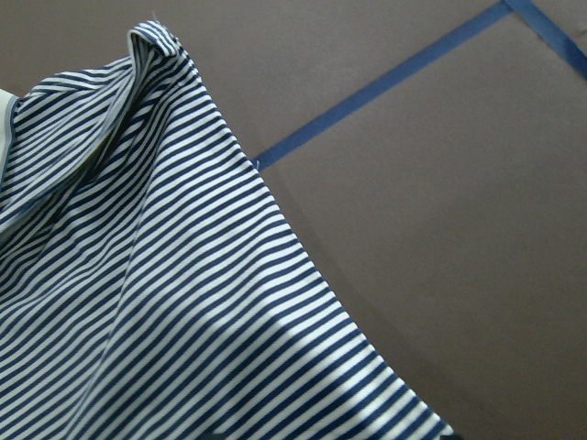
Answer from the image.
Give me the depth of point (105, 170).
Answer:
259 millimeters.
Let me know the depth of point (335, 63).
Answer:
250 millimeters.
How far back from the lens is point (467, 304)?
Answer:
198 millimeters.
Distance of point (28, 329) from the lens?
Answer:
254 millimeters.
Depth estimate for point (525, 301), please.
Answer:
192 millimeters.
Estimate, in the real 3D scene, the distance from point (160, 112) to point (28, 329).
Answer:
153 millimeters.
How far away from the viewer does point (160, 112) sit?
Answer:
243 millimeters.
